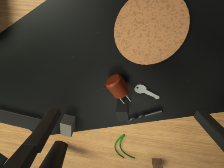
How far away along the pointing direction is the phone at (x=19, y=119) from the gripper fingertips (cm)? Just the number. 17
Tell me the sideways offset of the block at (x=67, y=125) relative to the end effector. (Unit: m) 0.11 to the left
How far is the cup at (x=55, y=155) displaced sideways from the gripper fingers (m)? 0.18 to the left
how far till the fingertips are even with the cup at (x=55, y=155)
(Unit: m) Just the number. 0.15
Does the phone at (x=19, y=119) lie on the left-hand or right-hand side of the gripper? left
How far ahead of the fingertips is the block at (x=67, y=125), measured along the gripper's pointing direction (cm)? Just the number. 13
